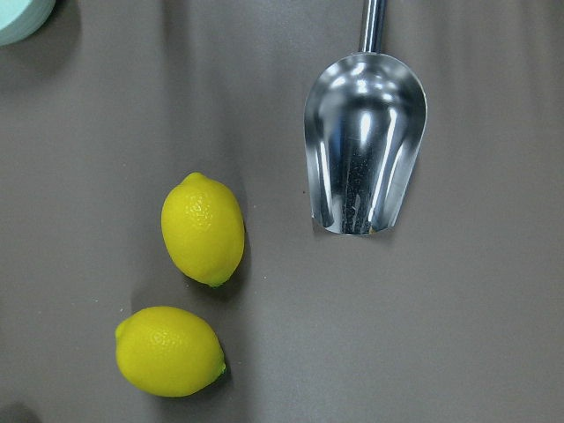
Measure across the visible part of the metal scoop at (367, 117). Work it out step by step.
True span ≈ 9.6 cm
Edges: (304, 117), (426, 117)
Apparent span = 426 - 304 = 122 px
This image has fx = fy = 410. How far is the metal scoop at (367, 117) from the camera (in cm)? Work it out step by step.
Depth = focal length * true span / apparent span = 410 * 9.6 / 122 = 32.3 cm
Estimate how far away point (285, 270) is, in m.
0.365
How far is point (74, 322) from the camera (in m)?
0.375
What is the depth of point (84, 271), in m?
0.375
